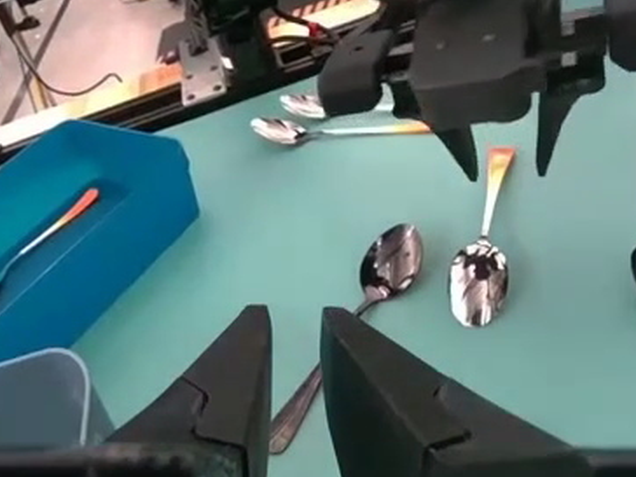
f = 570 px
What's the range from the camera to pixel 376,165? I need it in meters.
Approx. 0.478 meters
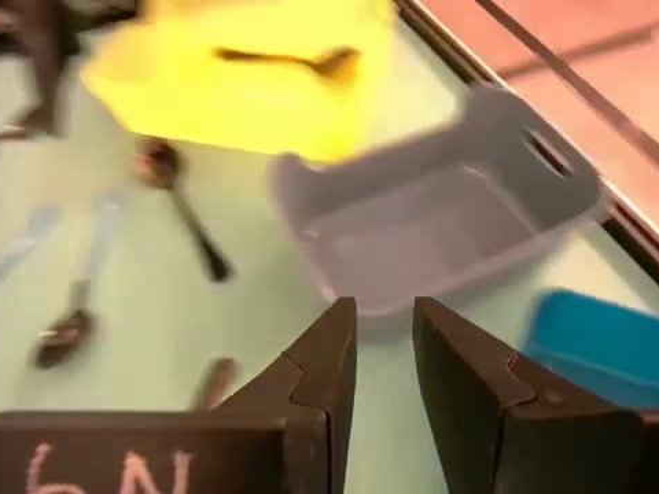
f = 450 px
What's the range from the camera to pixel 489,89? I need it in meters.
Approx. 0.332 meters
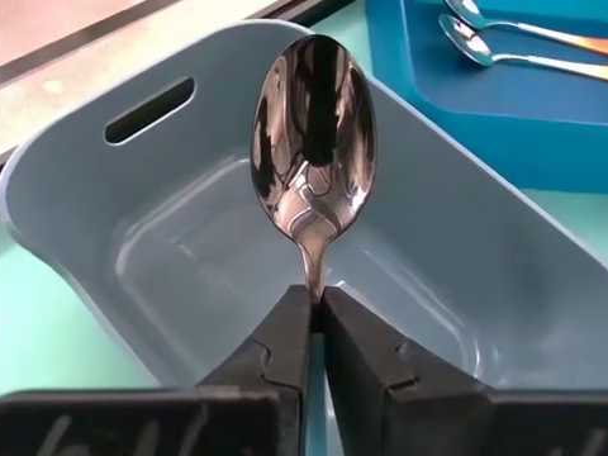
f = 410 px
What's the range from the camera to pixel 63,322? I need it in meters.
Approx. 0.183 meters
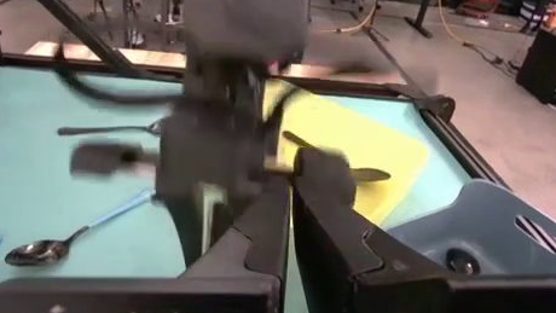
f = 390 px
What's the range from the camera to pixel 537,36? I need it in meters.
Approx. 3.193 meters
